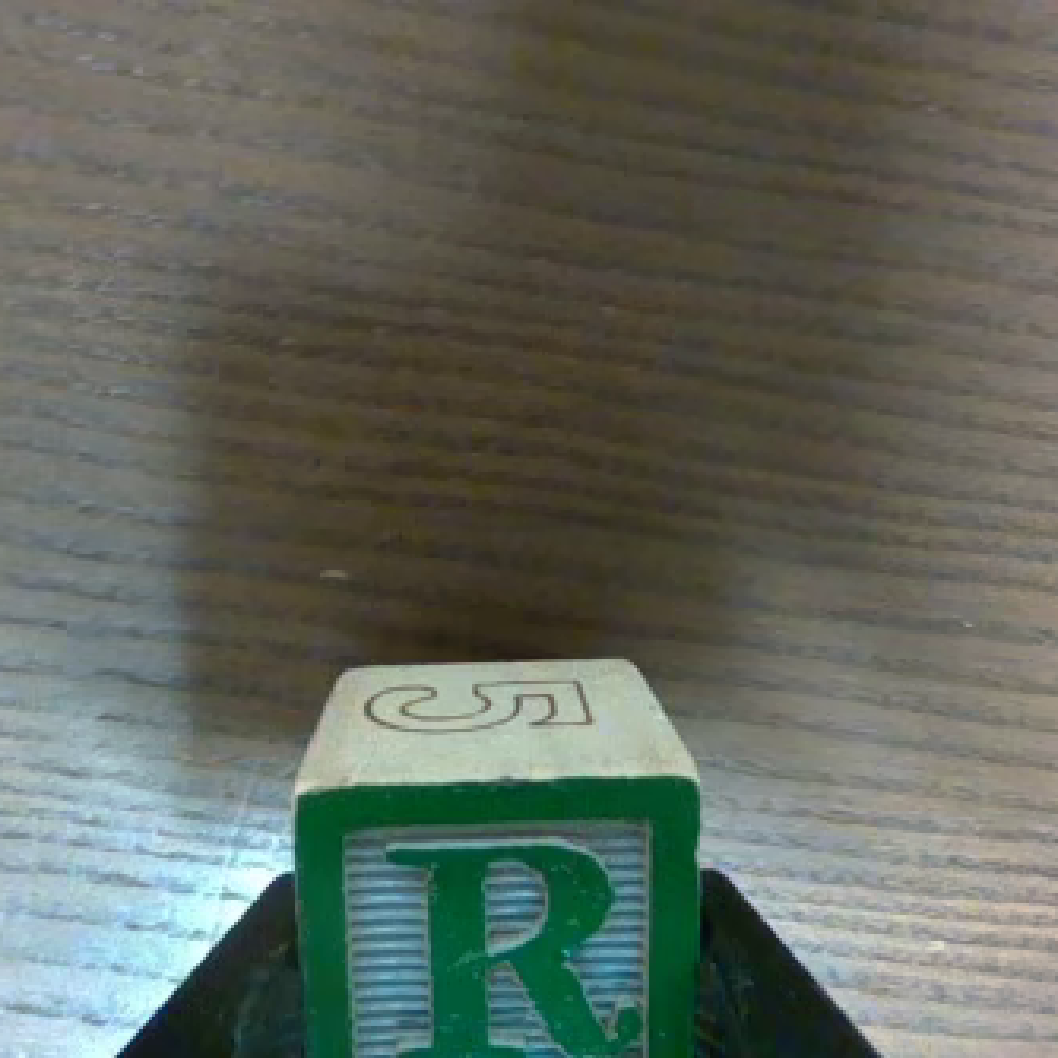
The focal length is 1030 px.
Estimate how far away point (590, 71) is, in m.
0.105
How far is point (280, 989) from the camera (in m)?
0.076
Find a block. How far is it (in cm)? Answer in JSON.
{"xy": [495, 777], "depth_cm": 7.3}
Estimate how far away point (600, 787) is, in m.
0.072
